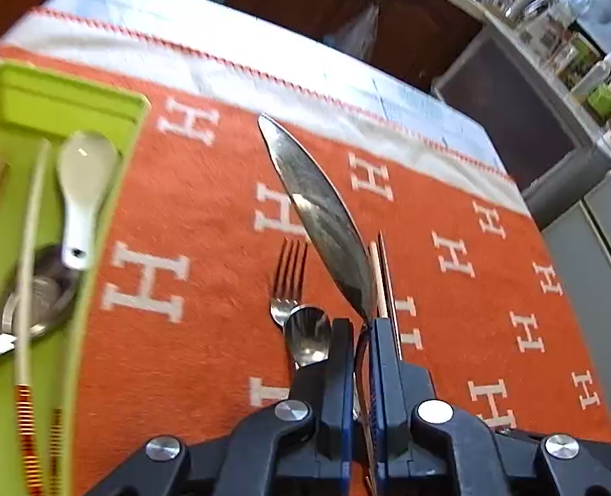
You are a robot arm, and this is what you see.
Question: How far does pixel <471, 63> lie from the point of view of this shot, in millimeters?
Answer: 1094 mm

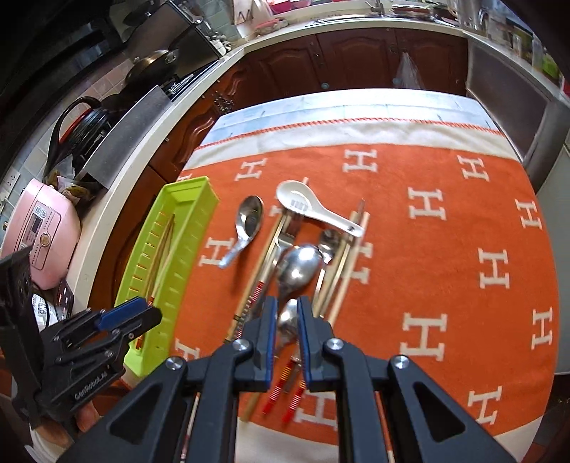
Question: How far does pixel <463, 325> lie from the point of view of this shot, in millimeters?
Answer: 145 mm

